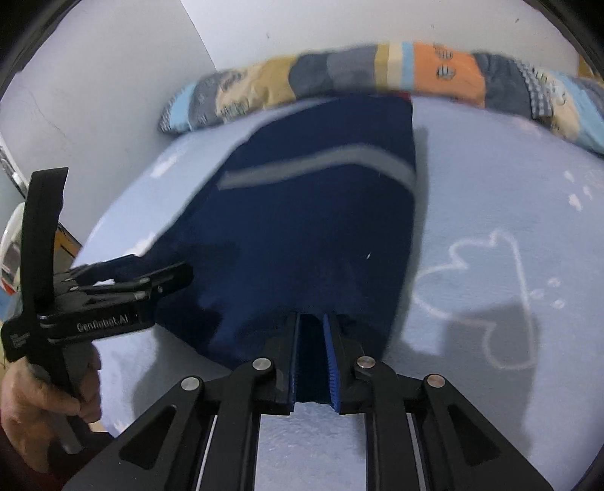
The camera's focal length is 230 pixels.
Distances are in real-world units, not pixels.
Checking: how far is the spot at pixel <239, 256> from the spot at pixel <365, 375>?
5.1 in
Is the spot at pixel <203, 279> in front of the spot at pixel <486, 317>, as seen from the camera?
no
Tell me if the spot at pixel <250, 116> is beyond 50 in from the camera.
no
